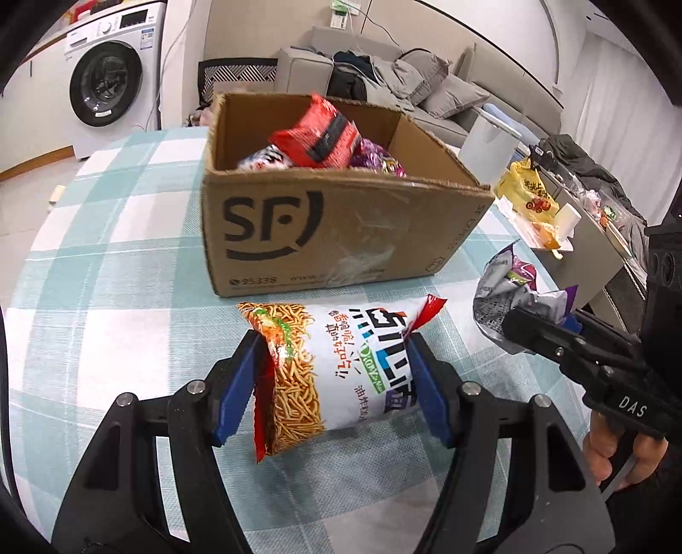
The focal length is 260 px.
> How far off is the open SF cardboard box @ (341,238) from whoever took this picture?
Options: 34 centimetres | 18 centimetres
18 centimetres
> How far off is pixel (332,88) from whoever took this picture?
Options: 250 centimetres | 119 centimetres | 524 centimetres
119 centimetres
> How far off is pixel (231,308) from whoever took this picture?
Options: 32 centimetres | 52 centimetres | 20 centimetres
20 centimetres
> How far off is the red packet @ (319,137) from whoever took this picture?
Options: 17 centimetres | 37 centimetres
17 centimetres
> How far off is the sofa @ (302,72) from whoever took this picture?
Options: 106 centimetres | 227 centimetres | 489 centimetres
106 centimetres
